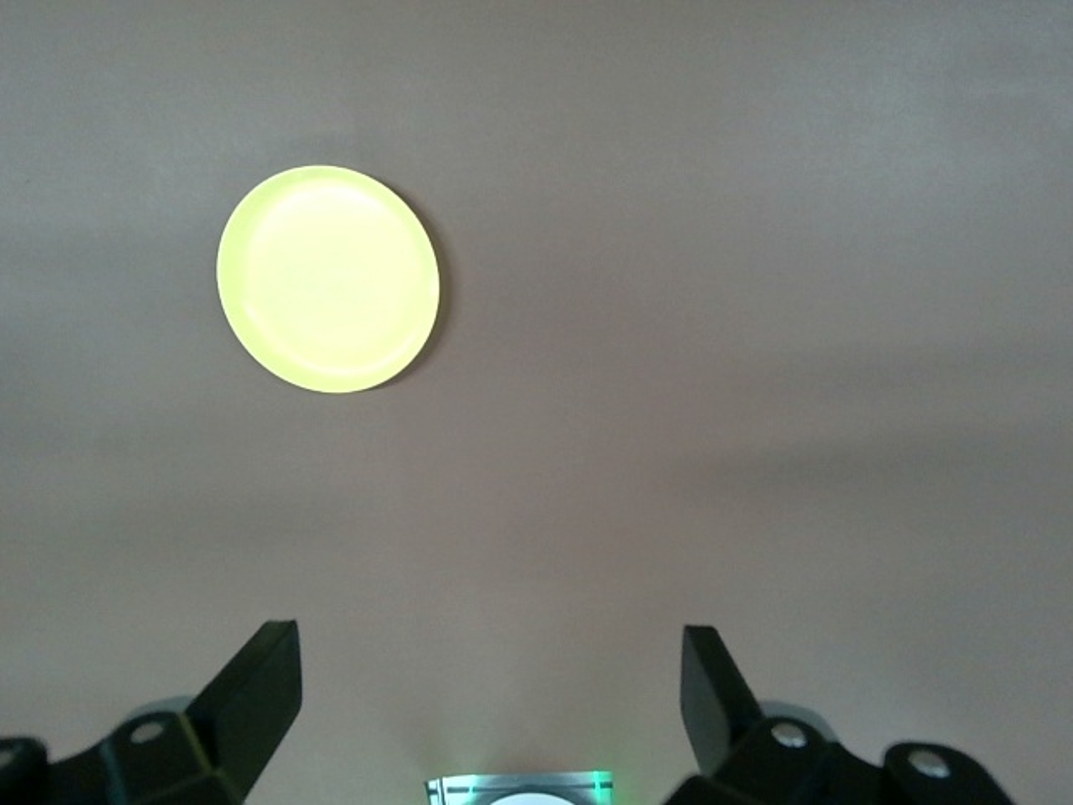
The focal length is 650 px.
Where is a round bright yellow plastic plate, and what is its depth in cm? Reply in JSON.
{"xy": [326, 260], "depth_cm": 54.0}
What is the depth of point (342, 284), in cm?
54.4
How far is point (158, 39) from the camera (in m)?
0.505
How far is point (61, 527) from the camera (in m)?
0.615
